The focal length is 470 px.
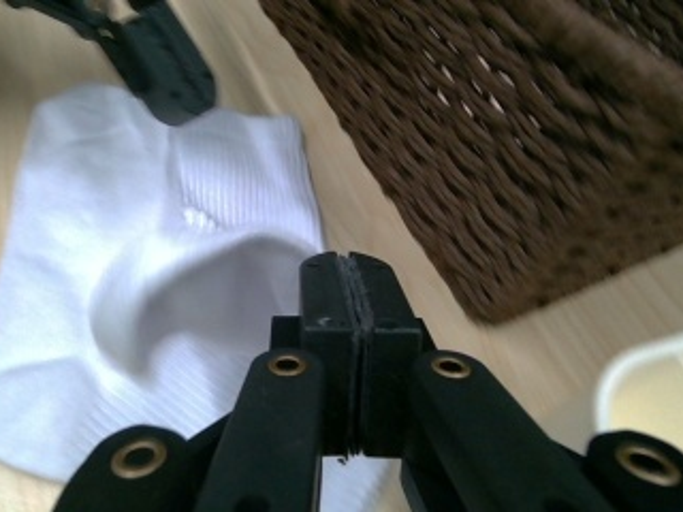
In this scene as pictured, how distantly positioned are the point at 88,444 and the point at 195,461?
0.13 m

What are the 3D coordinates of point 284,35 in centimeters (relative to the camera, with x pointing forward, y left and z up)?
(30.5, 3.8, 14.7)

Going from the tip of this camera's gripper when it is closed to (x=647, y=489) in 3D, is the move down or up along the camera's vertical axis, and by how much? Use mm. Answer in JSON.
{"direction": "down", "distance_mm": 20}

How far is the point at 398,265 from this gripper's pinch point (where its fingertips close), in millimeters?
113

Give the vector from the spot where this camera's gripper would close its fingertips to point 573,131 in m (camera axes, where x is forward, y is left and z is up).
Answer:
(0.025, -0.067, 0.042)

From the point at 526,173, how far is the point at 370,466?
0.12 meters

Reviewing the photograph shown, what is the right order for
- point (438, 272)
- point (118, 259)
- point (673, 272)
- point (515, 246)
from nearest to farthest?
point (515, 246) < point (118, 259) < point (438, 272) < point (673, 272)

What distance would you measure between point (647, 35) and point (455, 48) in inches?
10.90

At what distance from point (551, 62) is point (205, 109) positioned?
0.11m

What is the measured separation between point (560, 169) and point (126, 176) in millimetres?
193

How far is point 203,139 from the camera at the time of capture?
0.25 m

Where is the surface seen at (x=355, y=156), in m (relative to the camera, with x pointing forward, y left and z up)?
(0.258, -0.007, 0.055)

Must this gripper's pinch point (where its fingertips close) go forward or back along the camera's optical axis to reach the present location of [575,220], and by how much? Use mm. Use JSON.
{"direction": "forward", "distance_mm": 40}

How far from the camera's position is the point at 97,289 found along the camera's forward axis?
0.620ft

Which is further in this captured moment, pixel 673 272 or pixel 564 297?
pixel 673 272

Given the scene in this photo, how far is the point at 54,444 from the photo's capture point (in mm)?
155

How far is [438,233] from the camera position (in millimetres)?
211

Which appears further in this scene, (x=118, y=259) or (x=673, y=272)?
(x=673, y=272)

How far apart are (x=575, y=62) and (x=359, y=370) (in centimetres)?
10.4

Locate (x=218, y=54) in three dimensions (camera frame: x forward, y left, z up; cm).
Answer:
(29.3, 7.9, 13.0)

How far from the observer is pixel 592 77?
0.415 feet

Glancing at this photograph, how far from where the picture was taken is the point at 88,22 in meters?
0.15

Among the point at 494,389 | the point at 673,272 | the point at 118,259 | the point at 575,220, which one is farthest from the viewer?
the point at 673,272

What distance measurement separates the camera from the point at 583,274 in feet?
0.67

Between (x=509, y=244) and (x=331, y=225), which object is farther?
(x=331, y=225)

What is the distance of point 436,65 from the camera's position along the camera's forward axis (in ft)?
0.59

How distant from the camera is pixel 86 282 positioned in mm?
191
